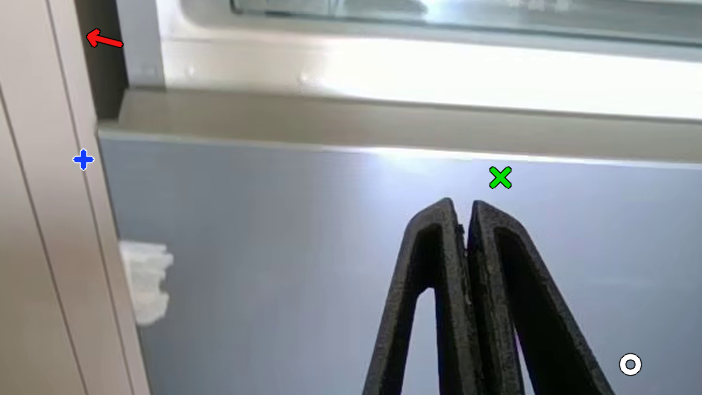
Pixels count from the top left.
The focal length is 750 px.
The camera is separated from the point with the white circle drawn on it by 69.5 cm.
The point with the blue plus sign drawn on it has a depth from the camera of 65.3 cm.
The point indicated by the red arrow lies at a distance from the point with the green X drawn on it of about 32.8 cm.
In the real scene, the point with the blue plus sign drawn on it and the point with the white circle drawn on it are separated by 52.9 cm, point to point.
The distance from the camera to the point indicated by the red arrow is 59.0 cm.
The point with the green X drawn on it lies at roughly 56.1 cm from the camera.
